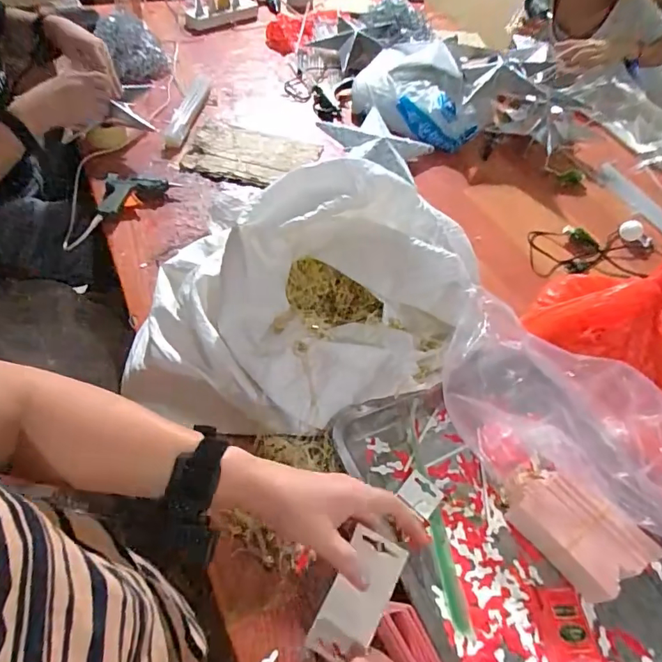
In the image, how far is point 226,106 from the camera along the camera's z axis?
3.478 ft

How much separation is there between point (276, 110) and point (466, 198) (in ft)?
1.583

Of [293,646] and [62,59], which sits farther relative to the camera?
[62,59]

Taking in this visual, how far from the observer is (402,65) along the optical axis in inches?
42.59

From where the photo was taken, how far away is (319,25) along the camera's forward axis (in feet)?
4.185

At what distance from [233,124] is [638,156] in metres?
0.898

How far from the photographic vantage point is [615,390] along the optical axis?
0.608 meters

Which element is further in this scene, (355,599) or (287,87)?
(287,87)

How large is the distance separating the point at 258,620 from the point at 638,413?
511 millimetres

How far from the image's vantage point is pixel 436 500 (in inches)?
23.87

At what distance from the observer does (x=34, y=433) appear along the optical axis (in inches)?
13.38

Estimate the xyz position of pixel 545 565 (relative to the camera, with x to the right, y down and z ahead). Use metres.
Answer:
(0.244, 0.268, 0.580)

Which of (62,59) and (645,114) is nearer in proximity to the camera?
(62,59)

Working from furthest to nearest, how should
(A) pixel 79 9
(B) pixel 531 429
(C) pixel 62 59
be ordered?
1. (A) pixel 79 9
2. (C) pixel 62 59
3. (B) pixel 531 429

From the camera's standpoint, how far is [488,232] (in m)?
0.904

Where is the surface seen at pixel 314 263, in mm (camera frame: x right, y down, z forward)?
(-27, -105, 728)

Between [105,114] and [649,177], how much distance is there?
3.753ft

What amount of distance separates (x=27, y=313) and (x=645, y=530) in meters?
1.090

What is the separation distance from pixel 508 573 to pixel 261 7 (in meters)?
1.599

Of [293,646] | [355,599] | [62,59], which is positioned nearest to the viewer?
[355,599]

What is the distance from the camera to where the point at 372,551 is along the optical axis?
1.314ft

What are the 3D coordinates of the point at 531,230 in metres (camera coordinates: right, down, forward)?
(0.378, -0.193, 0.920)

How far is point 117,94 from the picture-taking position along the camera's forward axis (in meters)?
0.904
